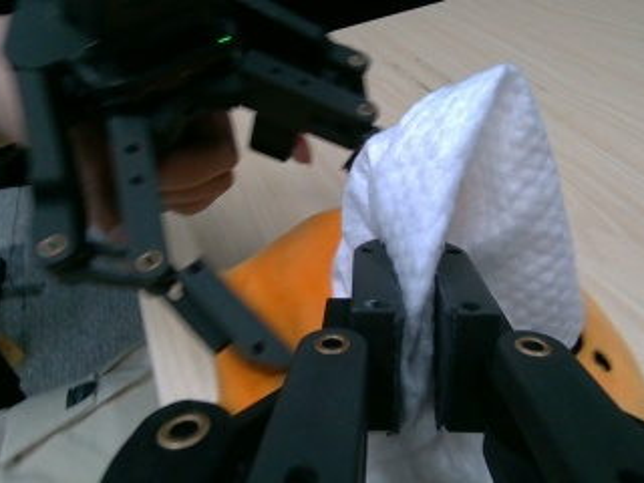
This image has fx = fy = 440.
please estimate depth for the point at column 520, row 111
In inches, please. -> approximately 3.5 inches
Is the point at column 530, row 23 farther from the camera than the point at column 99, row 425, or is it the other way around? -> the point at column 530, row 23
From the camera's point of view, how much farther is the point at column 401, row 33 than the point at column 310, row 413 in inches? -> approximately 16.2 inches
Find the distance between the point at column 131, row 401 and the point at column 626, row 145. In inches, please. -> approximately 15.5 inches
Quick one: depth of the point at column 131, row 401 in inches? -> approximately 12.5 inches
